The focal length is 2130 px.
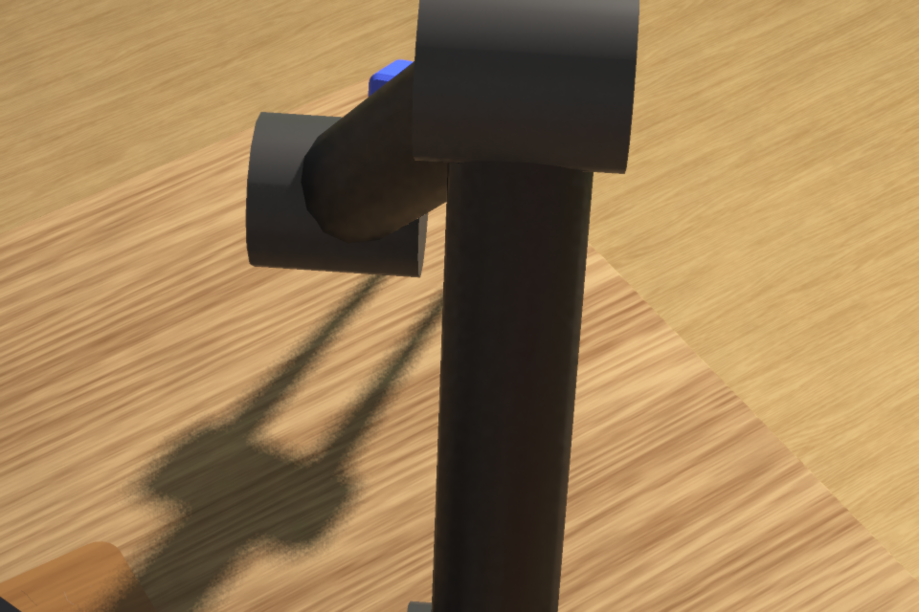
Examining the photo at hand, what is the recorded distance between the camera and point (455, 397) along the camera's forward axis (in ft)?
2.917

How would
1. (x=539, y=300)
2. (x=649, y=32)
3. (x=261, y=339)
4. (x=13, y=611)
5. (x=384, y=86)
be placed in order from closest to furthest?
1. (x=539, y=300)
2. (x=384, y=86)
3. (x=13, y=611)
4. (x=261, y=339)
5. (x=649, y=32)

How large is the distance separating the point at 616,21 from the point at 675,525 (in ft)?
1.653

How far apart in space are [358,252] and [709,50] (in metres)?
1.877

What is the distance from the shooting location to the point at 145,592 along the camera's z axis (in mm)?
1193

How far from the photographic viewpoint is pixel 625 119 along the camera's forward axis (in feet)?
2.591

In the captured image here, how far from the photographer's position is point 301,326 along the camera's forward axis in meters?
1.328

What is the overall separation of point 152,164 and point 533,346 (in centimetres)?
184.9

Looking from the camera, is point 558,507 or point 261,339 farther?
point 261,339

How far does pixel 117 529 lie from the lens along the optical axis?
1221 mm

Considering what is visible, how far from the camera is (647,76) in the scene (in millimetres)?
2783

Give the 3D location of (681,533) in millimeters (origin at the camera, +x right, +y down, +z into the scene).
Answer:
(127, 131, 1226)

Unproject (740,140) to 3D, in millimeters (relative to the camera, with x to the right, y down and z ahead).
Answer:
(356, -211, 2705)

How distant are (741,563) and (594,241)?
1386 mm

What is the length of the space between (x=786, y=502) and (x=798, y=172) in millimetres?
1470

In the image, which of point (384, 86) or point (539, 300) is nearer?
point (539, 300)

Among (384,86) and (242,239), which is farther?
(242,239)

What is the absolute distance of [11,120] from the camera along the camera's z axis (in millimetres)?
2705

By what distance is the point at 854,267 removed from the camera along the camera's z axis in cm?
255.9

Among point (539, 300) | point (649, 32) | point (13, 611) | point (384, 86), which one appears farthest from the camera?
point (649, 32)

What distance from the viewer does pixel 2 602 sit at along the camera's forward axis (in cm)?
114.0

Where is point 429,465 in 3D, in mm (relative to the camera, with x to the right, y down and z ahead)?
(-18, 94, 1256)
